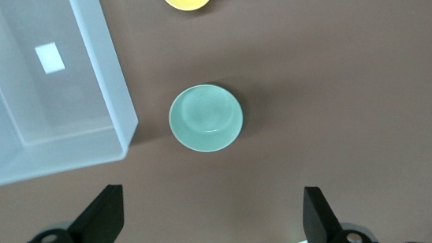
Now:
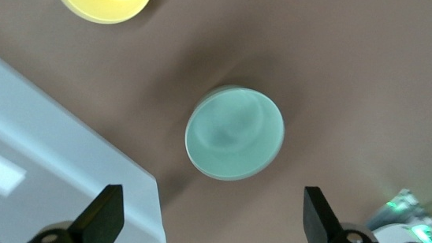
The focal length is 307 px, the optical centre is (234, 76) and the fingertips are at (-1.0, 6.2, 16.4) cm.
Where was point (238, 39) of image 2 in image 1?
[242, 61]
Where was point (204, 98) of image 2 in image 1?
[200, 84]
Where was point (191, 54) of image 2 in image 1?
[209, 53]
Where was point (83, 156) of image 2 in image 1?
[109, 76]
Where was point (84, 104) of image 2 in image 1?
[126, 46]
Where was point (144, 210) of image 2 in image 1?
[124, 132]
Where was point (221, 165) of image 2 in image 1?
[185, 133]
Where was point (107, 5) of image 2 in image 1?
out of view
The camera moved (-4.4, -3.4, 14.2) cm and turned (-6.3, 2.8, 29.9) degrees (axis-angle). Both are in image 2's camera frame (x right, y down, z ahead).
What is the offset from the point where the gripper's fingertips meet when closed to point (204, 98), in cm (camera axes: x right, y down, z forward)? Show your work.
Same point in image 1: (200, 84)
Lens distortion: small
Without the rotation = (200, 84) rotated by (6.3, -2.8, -29.9) degrees = (185, 72)
Parallax in y = 72 − 98 = -26 px
Pixels from centre = 72 − 76 = -4 px
Depth = (focal length × move down − pixels from centre × move ahead) ÷ parallax = (307 × (-3.4) − (-4) × 14.2) ÷ (-26) = (-1043.8 − (-56.8)) ÷ (-26) = -987 ÷ (-26) = 38.0 cm
Right of the camera = (x − centre x) × depth ÷ focal length = (204 − 234) × 38.0 ÷ 307 = -3.7 cm
Down from the camera = (y − centre y) × depth ÷ focal length = (98 − 76) × 38.0 ÷ 307 = 2.7 cm
Offset = (right, down, depth) − fingertips = (-3.7, 2.7, 38.0) − (-1.0, 6.2, 16.4) = (-2.7, -3.5, 21.6) cm
Between the fingers? no
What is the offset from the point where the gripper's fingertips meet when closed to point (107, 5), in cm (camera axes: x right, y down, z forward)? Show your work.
Same point in image 1: out of view, so can't triangulate
Depth by eye ≈ 30.2 cm
Right of the camera = (x − centre x) × depth ÷ focal length = (107 − 234) × 30.2 ÷ 307 = -12.5 cm
Down from the camera = (y − centre y) × depth ÷ focal length = (5 − 76) × 30.2 ÷ 307 = -7.0 cm
Offset = (right, down, depth) − fingertips = (-12.5, -7.0, 30.2) − (-1.0, 6.2, 16.4) = (-11.5, -13.2, 13.8) cm
Between the fingers? no
